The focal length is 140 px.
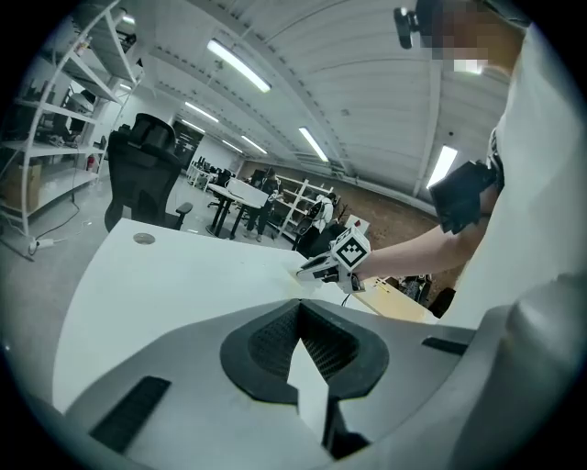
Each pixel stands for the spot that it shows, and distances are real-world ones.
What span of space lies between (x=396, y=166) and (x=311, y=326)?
11.863ft

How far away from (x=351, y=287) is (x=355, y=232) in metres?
0.14

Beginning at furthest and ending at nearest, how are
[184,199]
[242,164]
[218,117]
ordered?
[242,164]
[218,117]
[184,199]

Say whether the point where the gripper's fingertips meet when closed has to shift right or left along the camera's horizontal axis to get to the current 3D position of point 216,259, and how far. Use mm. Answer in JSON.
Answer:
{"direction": "left", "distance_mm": 233}

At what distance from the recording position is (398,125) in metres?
1.53

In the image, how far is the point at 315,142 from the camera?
2673mm

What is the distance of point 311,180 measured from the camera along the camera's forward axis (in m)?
4.75

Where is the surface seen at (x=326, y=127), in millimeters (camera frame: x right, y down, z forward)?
(617, -2179, 2403)

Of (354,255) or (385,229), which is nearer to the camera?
(354,255)

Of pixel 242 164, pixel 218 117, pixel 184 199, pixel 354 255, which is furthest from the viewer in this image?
pixel 242 164

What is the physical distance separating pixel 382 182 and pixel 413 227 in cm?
150.2

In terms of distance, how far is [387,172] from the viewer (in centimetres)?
289.8

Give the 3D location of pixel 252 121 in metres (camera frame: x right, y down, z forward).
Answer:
(-1.301, -3.366, 3.410)

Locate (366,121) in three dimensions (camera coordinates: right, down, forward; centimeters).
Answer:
(121.0, -192.3, 184.8)

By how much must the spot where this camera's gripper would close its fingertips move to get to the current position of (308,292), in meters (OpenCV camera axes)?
(0.035, 0.145, 0.333)

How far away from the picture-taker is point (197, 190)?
435.0 centimetres

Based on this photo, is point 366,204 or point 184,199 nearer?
point 184,199

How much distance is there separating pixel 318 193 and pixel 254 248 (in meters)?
3.95

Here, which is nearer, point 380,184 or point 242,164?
point 380,184

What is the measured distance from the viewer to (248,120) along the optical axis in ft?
11.22

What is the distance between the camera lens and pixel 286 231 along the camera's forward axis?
14.186 ft

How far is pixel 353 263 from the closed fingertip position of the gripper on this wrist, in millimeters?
225

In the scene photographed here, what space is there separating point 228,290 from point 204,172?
599.9cm

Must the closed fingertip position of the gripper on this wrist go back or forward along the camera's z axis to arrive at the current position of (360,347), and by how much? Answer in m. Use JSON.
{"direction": "back", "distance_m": 0.058}

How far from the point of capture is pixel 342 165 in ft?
11.53

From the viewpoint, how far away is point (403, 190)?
10.404 feet

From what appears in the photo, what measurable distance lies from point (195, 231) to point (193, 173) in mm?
4469
